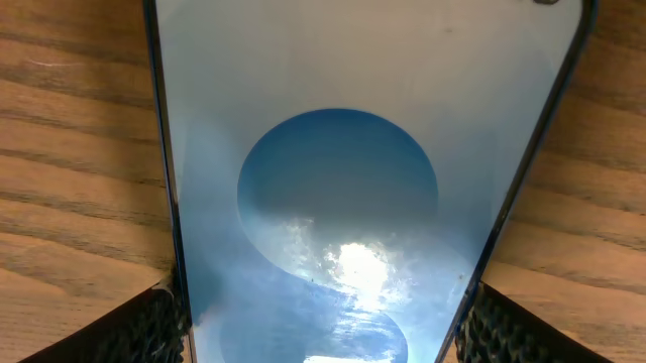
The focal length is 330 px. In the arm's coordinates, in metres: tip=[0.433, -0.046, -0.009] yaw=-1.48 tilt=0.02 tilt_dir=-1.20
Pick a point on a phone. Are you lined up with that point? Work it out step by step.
Phone: pixel (355, 111)
Where the gripper would land: (322, 297)
Gap right in the image ≈ 0.007 m
Gap up in the image ≈ 0.056 m
Image right, in the arm's axes = (cos(yaw), sin(yaw)) = (cos(-1.48), sin(-1.48)) = (0.091, -0.996)
Image up, in the arm's axes = (-sin(yaw), cos(yaw)) = (0.996, 0.091)
Move = gap right × image right + gap up × image up = 0.007 × (0.091, -0.996) + 0.056 × (0.996, 0.091) = (0.056, -0.002) m
Goal = tip + move = (0.433, -0.046) + (0.056, -0.002) = (0.489, -0.048) m
Distance to move = √(0.056² + (-0.002)²) = 0.056 m
Lined up (within 0.02 m)? 0.056 ≥ 0.02, so no
